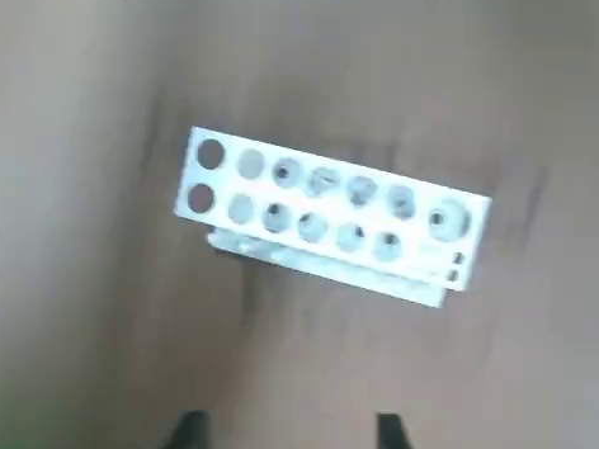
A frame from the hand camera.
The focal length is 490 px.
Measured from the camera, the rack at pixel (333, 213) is 0.360 m away.
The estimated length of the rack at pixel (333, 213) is 0.226 m.
